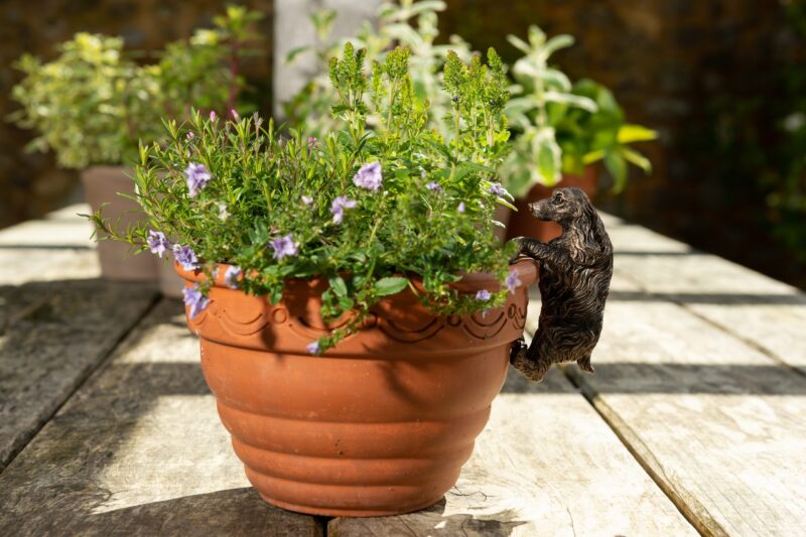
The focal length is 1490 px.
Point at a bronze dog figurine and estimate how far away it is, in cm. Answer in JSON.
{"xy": [566, 284], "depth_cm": 73.2}
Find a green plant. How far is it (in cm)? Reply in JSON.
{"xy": [340, 194], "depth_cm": 68.4}
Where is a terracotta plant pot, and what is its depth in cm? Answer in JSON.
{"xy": [355, 393], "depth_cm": 68.0}
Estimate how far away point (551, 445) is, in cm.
83.2
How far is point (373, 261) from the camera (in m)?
0.65
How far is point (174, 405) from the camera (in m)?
0.90
